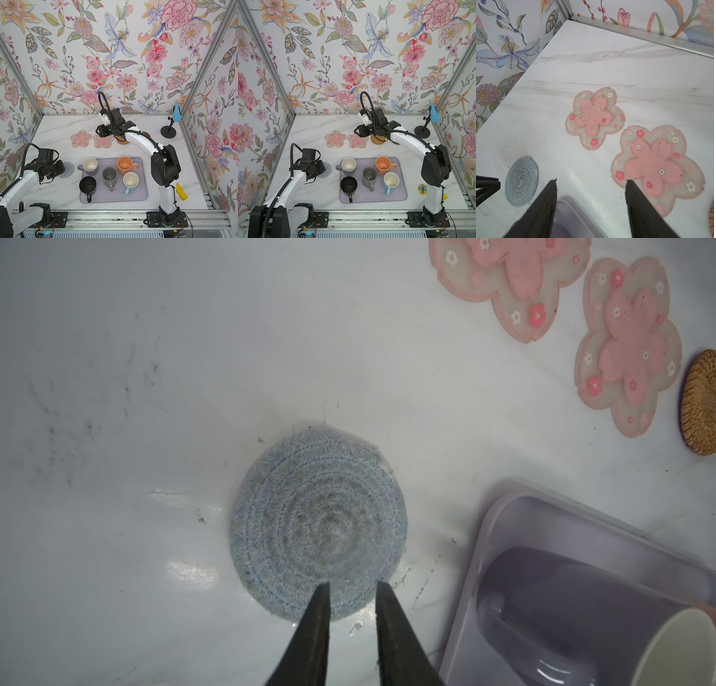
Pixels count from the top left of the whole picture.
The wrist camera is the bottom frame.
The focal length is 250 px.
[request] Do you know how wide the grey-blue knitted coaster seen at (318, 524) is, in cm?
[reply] Roughly 10.8 centimetres.
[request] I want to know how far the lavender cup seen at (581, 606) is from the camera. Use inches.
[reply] Roughly 5.4 inches.
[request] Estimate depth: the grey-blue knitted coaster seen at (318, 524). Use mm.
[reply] Roughly 151 millimetres.
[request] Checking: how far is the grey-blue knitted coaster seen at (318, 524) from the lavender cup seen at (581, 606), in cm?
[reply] Roughly 15.2 centimetres.
